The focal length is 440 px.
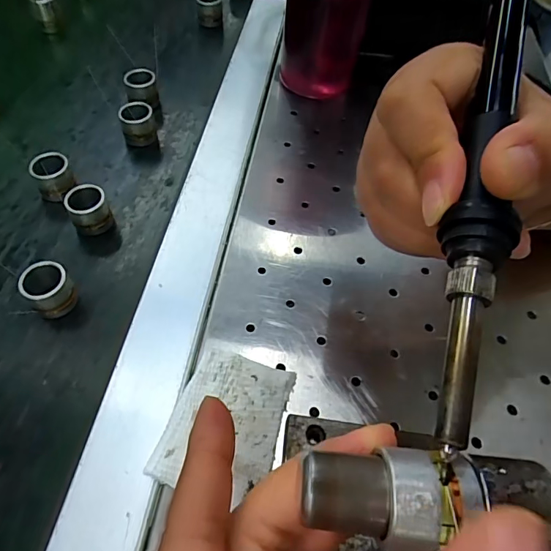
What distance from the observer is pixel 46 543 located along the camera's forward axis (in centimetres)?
18.5

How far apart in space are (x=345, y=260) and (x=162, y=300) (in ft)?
0.370

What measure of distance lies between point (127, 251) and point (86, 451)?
0.395ft

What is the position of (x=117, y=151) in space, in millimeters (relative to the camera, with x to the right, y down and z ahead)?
(-121, -95, 329)

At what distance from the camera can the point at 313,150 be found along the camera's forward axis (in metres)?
0.330

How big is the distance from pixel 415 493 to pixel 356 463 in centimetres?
1.6

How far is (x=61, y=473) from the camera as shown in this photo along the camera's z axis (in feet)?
0.655

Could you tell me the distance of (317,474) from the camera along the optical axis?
0.395 ft

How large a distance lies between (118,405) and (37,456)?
0.137ft

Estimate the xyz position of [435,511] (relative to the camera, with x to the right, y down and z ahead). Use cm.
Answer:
(4.0, 5.9, 11.6)

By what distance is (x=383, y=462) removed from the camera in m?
0.124

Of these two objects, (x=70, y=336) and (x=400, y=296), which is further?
(x=400, y=296)

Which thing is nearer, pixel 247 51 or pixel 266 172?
pixel 266 172

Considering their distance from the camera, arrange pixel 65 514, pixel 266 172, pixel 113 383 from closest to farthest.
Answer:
1. pixel 65 514
2. pixel 113 383
3. pixel 266 172

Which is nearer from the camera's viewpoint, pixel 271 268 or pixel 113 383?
pixel 113 383

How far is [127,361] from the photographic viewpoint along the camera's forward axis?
9.00 inches

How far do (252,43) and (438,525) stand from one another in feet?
1.352

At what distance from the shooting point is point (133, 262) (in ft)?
0.887

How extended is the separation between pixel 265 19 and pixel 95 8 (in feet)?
0.711

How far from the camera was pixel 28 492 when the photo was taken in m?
0.195

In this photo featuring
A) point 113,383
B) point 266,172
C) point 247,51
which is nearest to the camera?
point 113,383

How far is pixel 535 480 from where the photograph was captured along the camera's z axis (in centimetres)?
11.8

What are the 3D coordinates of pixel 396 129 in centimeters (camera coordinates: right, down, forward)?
(4.0, -4.9, 14.9)
